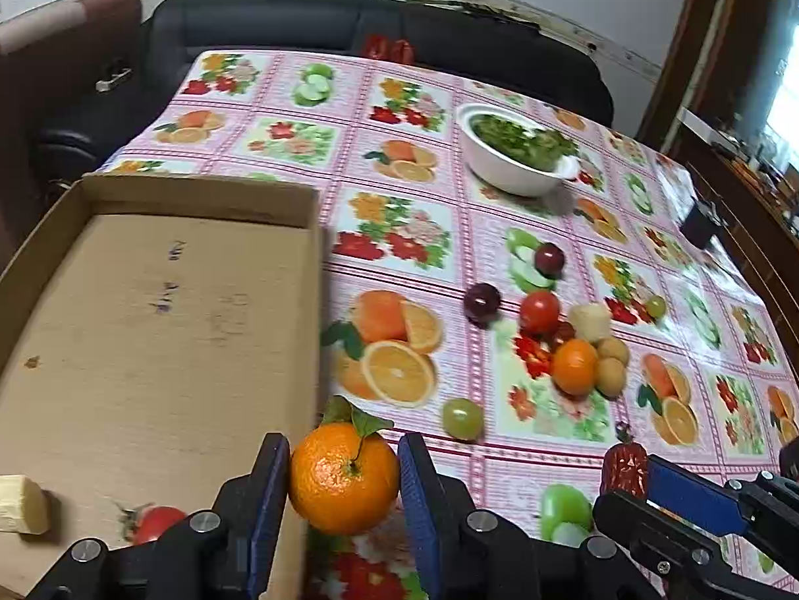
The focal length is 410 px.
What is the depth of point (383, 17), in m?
1.085
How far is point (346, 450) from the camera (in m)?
0.109
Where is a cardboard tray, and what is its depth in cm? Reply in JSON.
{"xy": [130, 363], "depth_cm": 21.3}
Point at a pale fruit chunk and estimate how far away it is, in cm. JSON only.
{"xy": [16, 504], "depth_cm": 12.6}
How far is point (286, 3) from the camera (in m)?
1.080
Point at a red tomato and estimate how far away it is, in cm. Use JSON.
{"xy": [539, 310], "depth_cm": 25.7}
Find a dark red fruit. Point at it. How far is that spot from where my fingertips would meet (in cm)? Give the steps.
Where the fingertips would meet: pixel (341, 445), depth ~ 13.1 cm
Dark red fruit: pixel (481, 298), depth ~ 26.2 cm
Ahead = object depth - fingertip depth = 26.2 - 13.1 = 13.1 cm
Right of the fingertips ~ 9.4 cm
Down from the fingertips ~ -6.2 cm
Distance = sqrt(ahead**2 + right**2 + down**2) = sqrt(13.1**2 + 9.4**2 + (-6.2)**2) = 17.3 cm
